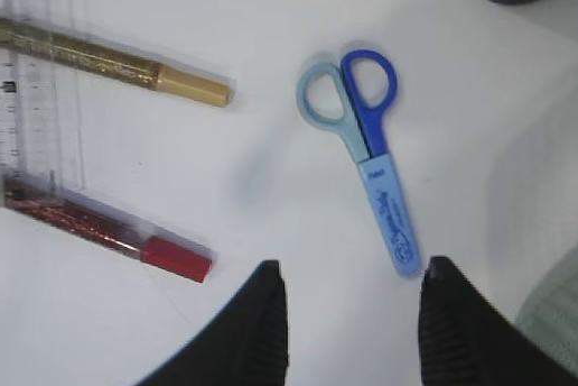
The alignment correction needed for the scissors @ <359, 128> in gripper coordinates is 1 cm right and 3 cm down.
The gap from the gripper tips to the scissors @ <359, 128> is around 17 cm.
